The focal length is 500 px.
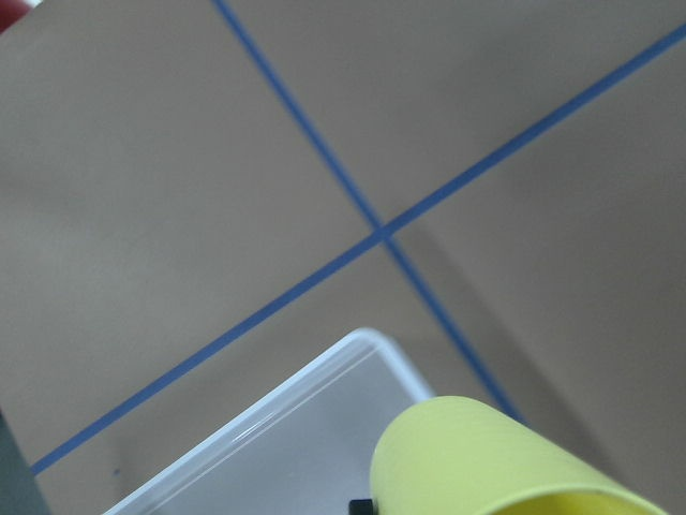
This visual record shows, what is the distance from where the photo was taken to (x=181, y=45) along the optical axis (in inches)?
18.44

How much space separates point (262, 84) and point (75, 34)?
0.690ft

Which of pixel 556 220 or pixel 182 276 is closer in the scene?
pixel 556 220

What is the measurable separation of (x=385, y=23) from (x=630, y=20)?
0.194 meters

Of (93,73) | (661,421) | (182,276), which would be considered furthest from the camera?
(93,73)

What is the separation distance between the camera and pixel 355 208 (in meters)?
0.419

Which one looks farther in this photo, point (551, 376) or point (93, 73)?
point (93, 73)

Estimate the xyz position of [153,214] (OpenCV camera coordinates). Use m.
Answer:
(-0.174, -0.043, 0.457)

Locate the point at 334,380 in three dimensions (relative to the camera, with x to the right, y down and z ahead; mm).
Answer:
(-7, 98, 407)

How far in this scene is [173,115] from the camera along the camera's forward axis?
1.519 ft

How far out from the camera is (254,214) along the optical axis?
437mm

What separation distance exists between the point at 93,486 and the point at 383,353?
0.941 ft

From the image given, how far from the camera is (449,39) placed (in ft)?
1.368

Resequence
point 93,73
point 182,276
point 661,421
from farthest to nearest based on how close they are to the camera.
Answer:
point 93,73 > point 182,276 > point 661,421

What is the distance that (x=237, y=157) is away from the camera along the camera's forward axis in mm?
446

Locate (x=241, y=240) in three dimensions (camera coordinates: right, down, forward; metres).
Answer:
(-0.089, -0.017, 0.437)

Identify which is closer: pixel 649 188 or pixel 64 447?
pixel 649 188

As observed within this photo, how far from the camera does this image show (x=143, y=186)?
1.516 feet

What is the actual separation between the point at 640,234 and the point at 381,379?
22.6 cm

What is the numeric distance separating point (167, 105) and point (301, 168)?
0.147 meters

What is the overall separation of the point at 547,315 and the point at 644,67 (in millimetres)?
207

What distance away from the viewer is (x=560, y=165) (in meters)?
0.389

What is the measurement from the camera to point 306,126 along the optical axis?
435mm
